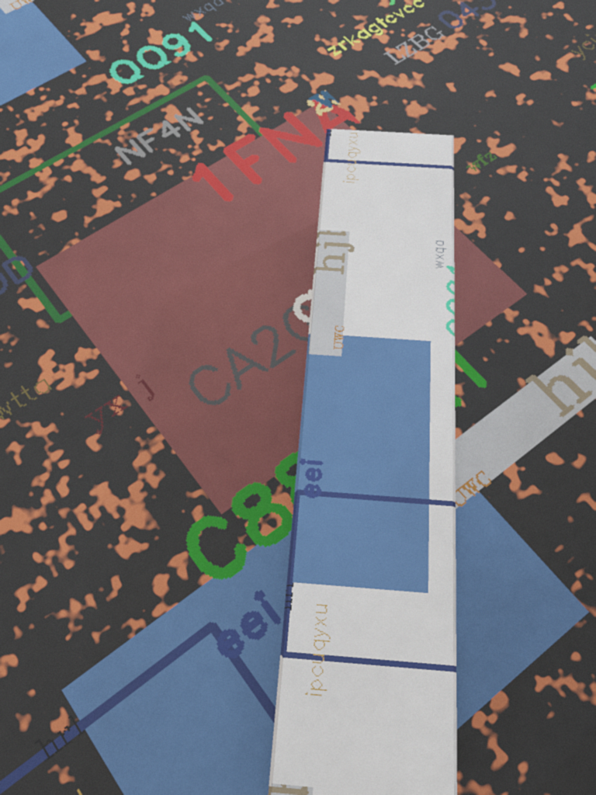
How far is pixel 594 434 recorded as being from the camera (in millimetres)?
260

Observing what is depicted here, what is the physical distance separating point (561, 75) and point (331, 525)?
0.24 m

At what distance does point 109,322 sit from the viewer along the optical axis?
28.1 cm

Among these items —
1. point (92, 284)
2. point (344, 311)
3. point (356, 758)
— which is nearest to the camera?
point (356, 758)

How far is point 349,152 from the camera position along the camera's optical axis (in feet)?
0.83

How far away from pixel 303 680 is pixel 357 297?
10.7cm

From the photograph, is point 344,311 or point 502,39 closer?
point 344,311

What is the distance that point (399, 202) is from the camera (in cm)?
24.4

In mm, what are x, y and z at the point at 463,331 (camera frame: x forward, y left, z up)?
(278, -59, 24)

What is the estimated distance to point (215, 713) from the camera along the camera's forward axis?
0.736 feet

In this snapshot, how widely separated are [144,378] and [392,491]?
4.24 inches

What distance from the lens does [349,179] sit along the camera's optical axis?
0.25m

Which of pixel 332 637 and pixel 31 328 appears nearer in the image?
pixel 332 637

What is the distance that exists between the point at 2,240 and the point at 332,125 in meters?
0.14

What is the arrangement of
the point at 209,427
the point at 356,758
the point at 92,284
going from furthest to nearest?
the point at 92,284, the point at 209,427, the point at 356,758

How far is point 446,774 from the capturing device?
0.573 feet

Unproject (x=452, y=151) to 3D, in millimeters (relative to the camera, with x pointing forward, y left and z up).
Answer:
(253, -50, 79)

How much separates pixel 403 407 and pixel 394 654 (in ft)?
0.21

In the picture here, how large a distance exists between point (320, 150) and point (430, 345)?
12.9cm

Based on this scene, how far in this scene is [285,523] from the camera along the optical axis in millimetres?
248

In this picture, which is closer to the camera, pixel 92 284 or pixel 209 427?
pixel 209 427

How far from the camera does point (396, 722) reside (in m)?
0.18

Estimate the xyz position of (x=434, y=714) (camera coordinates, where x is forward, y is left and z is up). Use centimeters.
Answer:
(18.0, -3.1, -7.3)
